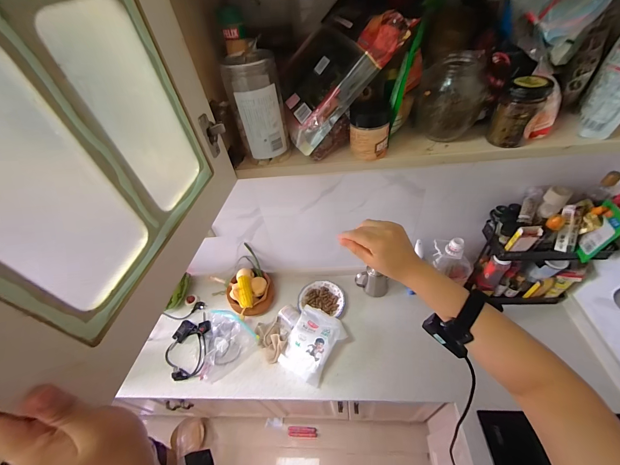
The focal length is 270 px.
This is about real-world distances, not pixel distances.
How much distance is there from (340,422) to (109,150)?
1380 mm

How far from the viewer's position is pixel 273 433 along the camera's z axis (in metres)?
1.228

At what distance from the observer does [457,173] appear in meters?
0.813

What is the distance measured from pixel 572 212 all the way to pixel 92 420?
1.067 m

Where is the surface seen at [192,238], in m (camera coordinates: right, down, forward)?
(-0.159, 0.008, 0.362)

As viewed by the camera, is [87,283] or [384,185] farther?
[384,185]

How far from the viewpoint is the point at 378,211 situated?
95.2cm

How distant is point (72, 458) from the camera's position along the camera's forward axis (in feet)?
0.625

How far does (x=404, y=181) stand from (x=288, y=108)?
1.741 feet

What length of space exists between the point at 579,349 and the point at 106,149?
1350 mm

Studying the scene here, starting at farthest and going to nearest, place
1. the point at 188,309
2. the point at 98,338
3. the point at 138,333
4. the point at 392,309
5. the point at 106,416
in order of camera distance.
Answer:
the point at 188,309, the point at 392,309, the point at 138,333, the point at 98,338, the point at 106,416

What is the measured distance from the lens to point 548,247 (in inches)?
31.25

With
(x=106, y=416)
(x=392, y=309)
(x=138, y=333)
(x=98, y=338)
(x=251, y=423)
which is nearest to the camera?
(x=106, y=416)

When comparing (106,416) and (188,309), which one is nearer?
(106,416)

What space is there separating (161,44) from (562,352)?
1381 mm

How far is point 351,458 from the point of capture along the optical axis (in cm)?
113.0

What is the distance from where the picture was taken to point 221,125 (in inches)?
15.84

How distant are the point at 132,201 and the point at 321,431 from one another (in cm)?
134.6

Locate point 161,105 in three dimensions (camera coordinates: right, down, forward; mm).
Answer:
(-170, -145, 303)

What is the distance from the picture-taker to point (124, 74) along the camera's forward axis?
25.8cm

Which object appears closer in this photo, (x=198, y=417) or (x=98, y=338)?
(x=98, y=338)

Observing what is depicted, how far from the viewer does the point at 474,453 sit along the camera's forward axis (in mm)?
717

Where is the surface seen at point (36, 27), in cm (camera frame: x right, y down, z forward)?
(-19.1, -14.4, 18.6)
